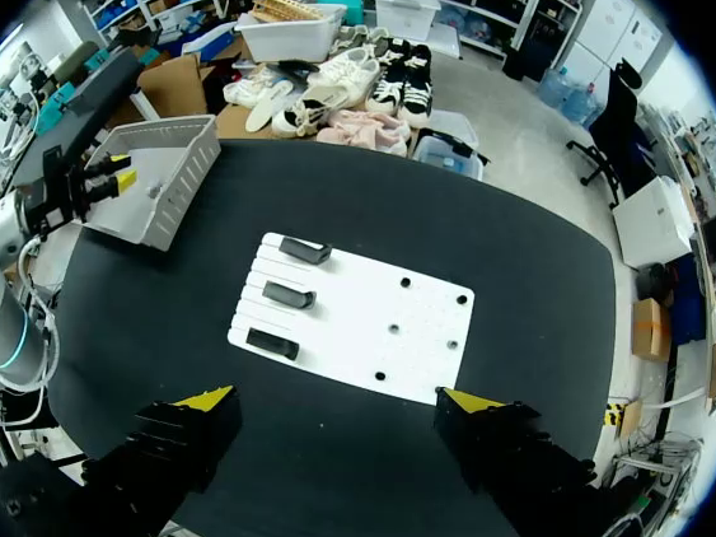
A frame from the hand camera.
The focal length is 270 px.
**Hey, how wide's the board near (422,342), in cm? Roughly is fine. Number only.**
16

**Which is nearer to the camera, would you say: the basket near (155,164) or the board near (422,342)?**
board

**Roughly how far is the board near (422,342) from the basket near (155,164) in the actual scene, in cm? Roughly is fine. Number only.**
60

